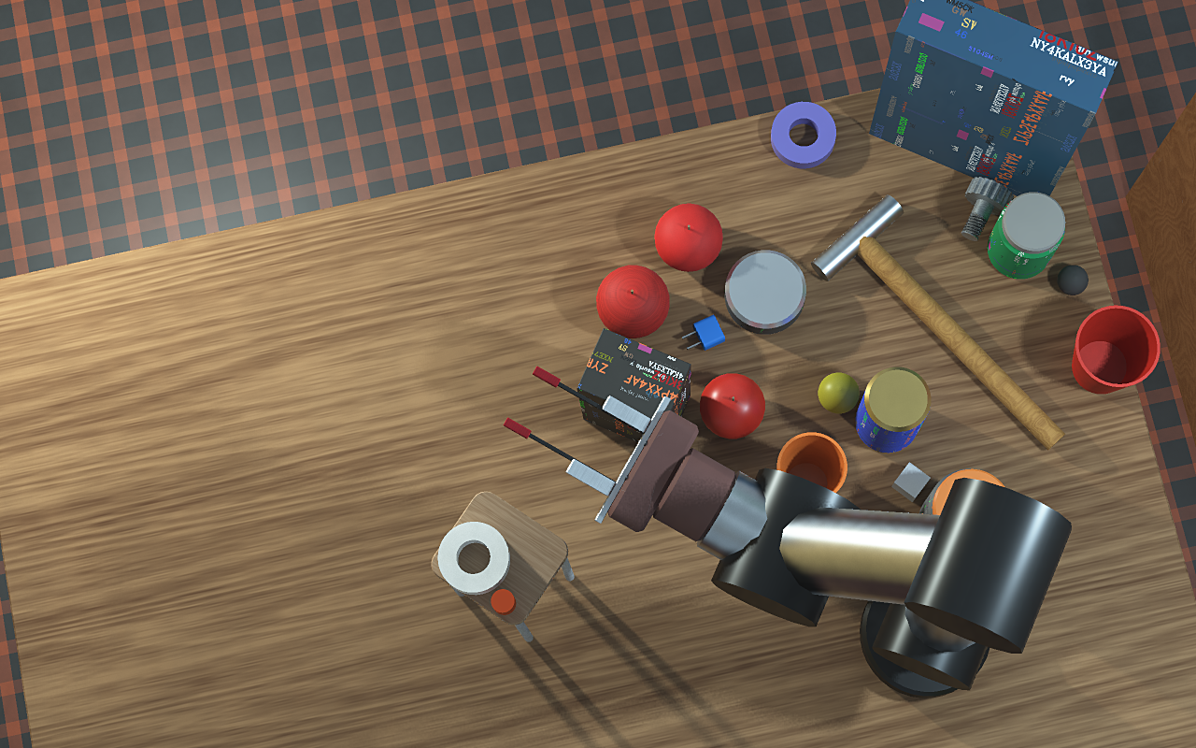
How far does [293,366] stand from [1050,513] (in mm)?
924

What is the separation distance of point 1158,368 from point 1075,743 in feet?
3.133

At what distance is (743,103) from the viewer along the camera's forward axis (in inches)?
122.87

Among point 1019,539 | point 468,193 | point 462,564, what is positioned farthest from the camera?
point 468,193

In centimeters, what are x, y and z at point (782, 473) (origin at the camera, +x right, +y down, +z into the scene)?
(16.0, 8.6, 187.9)

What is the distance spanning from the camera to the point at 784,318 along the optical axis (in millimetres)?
2261

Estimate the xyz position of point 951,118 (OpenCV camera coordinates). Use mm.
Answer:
(357, -258, 2190)

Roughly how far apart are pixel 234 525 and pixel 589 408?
0.398 m

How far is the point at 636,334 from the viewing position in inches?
88.71

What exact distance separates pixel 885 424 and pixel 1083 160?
108.2 centimetres

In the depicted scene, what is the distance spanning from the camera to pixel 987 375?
2251 millimetres

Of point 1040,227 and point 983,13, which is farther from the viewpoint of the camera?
point 1040,227

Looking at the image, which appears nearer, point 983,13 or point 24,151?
point 983,13

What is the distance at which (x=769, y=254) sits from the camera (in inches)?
89.61

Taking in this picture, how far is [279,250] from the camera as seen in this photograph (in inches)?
91.86

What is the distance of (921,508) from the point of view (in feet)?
7.296

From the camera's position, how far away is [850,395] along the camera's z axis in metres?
2.237
